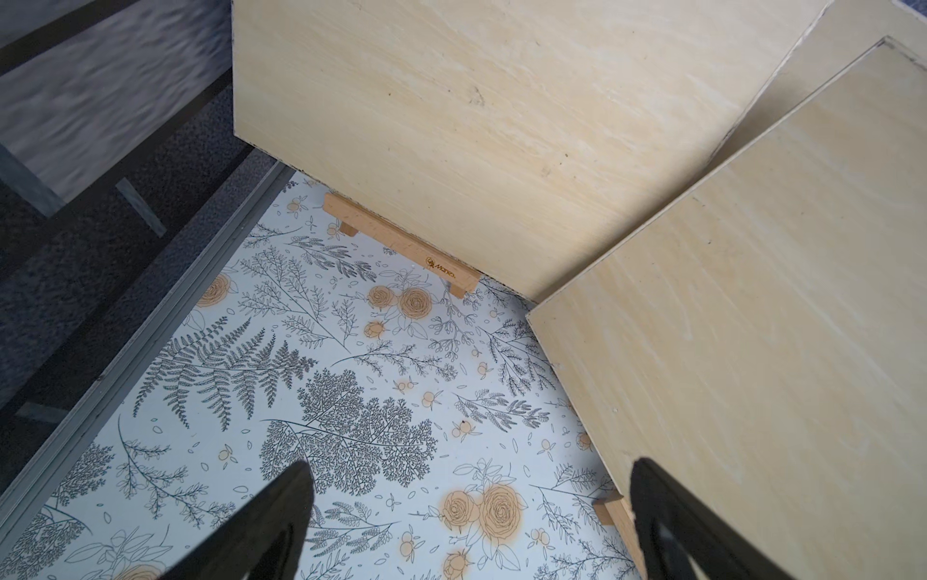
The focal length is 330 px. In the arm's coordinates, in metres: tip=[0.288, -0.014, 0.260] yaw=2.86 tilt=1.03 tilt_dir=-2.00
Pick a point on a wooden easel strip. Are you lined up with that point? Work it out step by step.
Wooden easel strip: pixel (345, 210)
Going straight down, the gripper lands at: (404, 491)
Offset right in the image: about -0.093 m
Offset up in the image: about 0.250 m
Image right, in the arm's axes = (cos(yaw), sin(yaw)) = (cos(2.86), sin(2.86)) = (-0.961, 0.278)
Image up, in the arm's axes = (-sin(yaw), cos(yaw)) = (-0.278, -0.961)
Move = offset right * image right + offset up * image up = -0.093 * (-0.961, 0.278) + 0.250 * (-0.278, -0.961) = (0.020, -0.266) m
New position = tip + move = (0.288, -0.014) + (0.020, -0.266) = (0.308, -0.280) m
Length of the move = sqrt(0.020^2 + (-0.266)^2) = 0.267 m
Lined up (within 0.02 m)? 0.267 >= 0.02, so no
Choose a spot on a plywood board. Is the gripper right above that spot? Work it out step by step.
Plywood board: pixel (513, 125)
Going straight down, the gripper lands at: (404, 491)
Offset right in the image: about 0.057 m
Offset up in the image: about 0.260 m
Image right, in the arm's axes = (cos(yaw), sin(yaw)) = (cos(2.86), sin(2.86)) = (-0.961, 0.278)
Image up, in the arm's axes = (-sin(yaw), cos(yaw)) = (-0.278, -0.961)
Move = offset right * image right + offset up * image up = 0.057 * (-0.961, 0.278) + 0.260 * (-0.278, -0.961) = (-0.127, -0.234) m
New position = tip + move = (0.288, -0.014) + (-0.127, -0.234) = (0.161, -0.248) m
Length of the move = sqrt((-0.127)^2 + (-0.234)^2) = 0.266 m
Lined up (within 0.02 m)? 0.266 >= 0.02, so no
